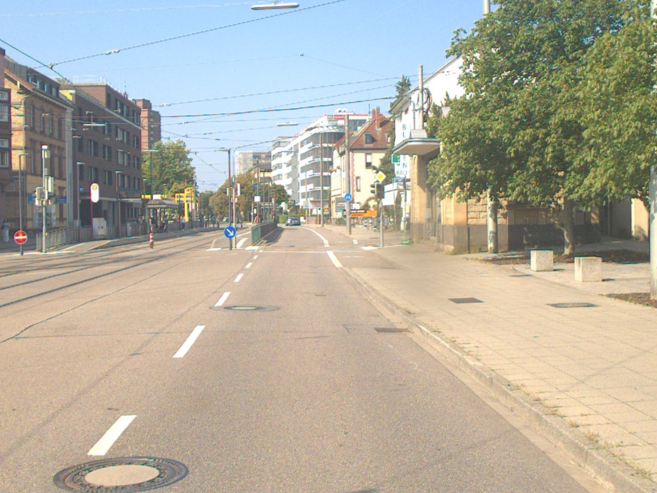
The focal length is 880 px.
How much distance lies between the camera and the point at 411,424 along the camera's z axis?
22.3ft

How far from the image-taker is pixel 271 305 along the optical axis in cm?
1611

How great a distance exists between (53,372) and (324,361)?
295cm

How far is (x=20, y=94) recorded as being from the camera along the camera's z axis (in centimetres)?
7504

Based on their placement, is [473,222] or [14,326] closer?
[14,326]

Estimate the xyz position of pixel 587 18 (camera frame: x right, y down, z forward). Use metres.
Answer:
(7.38, -6.19, 24.87)

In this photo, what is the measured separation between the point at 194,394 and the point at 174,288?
502 inches

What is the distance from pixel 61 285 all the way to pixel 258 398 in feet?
51.7

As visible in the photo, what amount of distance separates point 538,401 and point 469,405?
1.90 ft

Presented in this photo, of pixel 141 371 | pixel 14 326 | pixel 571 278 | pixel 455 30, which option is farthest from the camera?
pixel 455 30

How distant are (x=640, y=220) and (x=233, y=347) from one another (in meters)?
26.4

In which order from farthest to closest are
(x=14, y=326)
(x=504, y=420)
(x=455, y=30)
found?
(x=455, y=30) → (x=14, y=326) → (x=504, y=420)

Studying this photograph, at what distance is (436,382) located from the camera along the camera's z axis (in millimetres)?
8676

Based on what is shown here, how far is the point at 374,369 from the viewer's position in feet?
30.9

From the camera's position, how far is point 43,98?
3067 inches

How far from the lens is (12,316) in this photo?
15.2 m

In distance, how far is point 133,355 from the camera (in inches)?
412

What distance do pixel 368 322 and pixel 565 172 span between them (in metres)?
15.3

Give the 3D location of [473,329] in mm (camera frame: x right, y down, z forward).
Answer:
(1925, 1042, 11700)

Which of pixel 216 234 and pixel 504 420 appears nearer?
pixel 504 420

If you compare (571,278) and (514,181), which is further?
(514,181)

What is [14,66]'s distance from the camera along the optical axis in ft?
250

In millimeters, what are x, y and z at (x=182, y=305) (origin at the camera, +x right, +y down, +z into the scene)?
(-2702, 1038, 16280)
